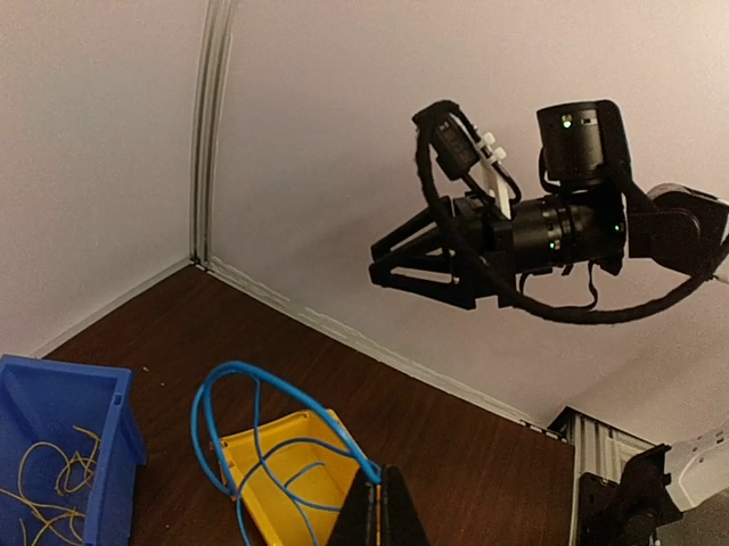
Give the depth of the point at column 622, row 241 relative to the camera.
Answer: That's 25.5 cm.
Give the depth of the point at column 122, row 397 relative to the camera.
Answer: That's 27.4 cm.
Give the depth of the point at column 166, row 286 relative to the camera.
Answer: That's 56.9 cm.
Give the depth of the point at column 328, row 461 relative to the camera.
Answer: That's 37.9 cm.
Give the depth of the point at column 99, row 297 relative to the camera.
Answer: That's 49.3 cm.
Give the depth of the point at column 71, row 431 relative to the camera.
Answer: That's 30.6 cm.
